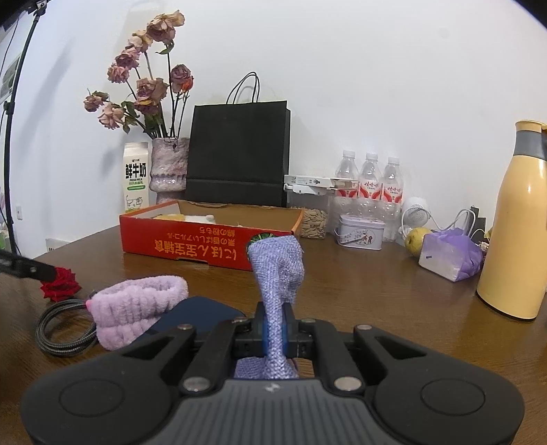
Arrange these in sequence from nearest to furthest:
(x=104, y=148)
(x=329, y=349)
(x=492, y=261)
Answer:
(x=329, y=349) → (x=492, y=261) → (x=104, y=148)

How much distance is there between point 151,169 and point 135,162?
50mm

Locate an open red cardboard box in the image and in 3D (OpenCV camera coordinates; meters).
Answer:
[207, 242], at (-0.104, 0.030, 0.394)

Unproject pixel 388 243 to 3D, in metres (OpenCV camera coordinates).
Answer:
(0.296, 0.049, 0.614)

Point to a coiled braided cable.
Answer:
(61, 330)

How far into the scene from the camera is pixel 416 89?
0.58 meters

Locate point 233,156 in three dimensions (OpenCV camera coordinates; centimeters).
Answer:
(-9.5, -15.8, 60.1)

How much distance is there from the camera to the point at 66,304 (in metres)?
0.21

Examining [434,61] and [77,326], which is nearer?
[77,326]

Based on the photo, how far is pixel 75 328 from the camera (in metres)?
0.20

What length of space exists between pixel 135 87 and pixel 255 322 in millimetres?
945

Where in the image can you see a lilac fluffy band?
(135, 311)

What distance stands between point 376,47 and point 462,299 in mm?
678

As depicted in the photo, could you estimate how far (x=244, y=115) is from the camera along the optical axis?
1.901ft

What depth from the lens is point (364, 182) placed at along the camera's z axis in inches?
24.23

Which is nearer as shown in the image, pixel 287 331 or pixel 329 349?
pixel 329 349

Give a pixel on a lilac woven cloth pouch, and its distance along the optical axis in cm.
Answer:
[278,271], 13.4 cm

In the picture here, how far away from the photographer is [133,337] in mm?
180

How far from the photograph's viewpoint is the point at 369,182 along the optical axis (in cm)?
61.1

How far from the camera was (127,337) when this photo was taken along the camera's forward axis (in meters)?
0.18

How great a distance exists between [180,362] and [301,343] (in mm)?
45
